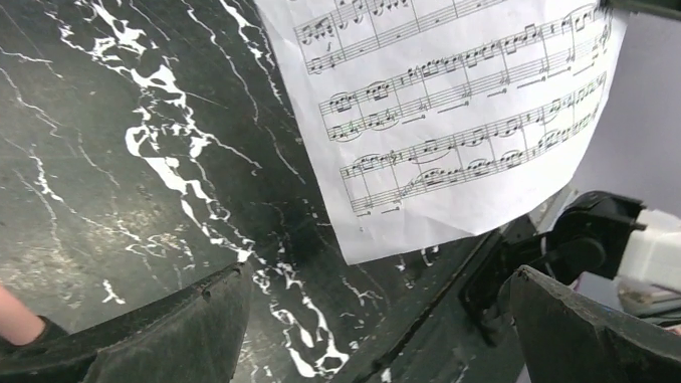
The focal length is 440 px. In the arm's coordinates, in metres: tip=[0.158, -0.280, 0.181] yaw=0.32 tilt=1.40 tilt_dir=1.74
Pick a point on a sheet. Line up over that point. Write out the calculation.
Sheet: pixel (449, 70)
Where the gripper would land: (197, 345)
Gap right in the picture ≈ 0.033 m
Gap up in the picture ≈ 0.110 m
Picture right, in the arm's axes = (cos(yaw), sin(yaw)) = (cos(0.32), sin(0.32)) = (0.949, 0.315)
Picture up, in the arm's axes = (-sin(yaw), cos(yaw)) = (-0.315, 0.949)
Move = gap right × picture right + gap up × picture up = 0.033 × (0.949, 0.315) + 0.110 × (-0.315, 0.949) = (-0.003, 0.115) m
Goal = tip + move = (0.158, -0.280) + (-0.003, 0.115) = (0.155, -0.165) m
Distance to move = √((-0.003)² + 0.115²) = 0.115 m
Lined up to begin with (within 0.02 m)? 0.115 ≥ 0.02, so no
